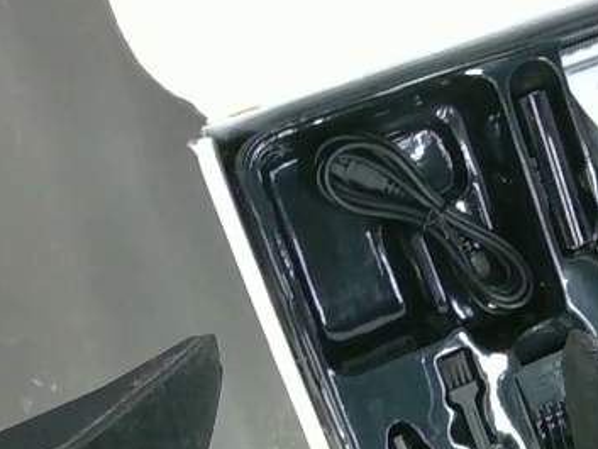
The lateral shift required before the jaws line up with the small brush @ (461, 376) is 0.03 meters right.
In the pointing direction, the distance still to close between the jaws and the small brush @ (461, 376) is 0.05 meters.
